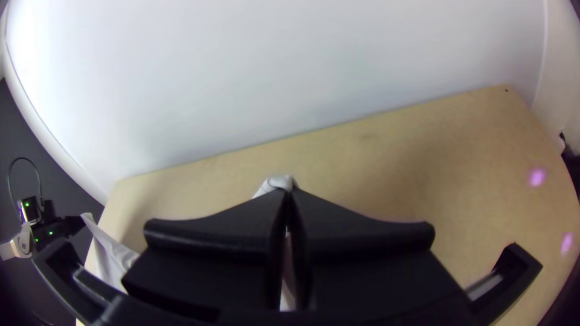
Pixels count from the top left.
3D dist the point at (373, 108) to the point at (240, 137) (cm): 25.7
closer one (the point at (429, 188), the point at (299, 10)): point at (429, 188)
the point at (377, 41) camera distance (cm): 25.8
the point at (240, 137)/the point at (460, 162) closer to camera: point at (460, 162)
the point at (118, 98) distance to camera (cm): 35.1
